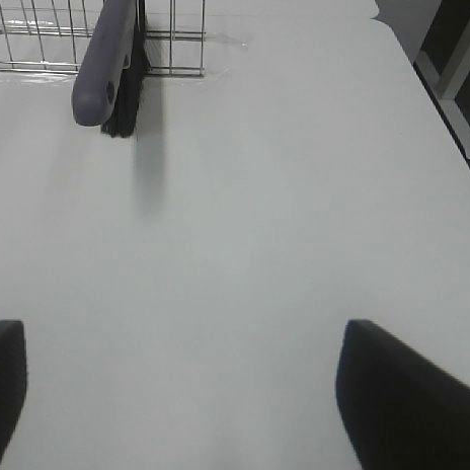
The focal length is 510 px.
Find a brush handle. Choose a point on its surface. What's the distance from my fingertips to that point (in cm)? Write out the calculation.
Where the fingertips would meet: pixel (184, 357), depth ~ 12.0 cm
Brush handle: pixel (107, 56), depth ~ 38.2 cm
Ahead = object depth - fingertip depth = 38.2 - 12.0 = 26.2 cm
Right of the fingertips ~ -5.7 cm
Down from the fingertips ~ -15.8 cm
Total distance = sqrt(ahead**2 + right**2 + down**2) = sqrt(26.2**2 + (-5.7)**2 + (-15.8)**2) = 31.1 cm
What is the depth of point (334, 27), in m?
0.68
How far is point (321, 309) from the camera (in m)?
0.39
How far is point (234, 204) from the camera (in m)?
0.47
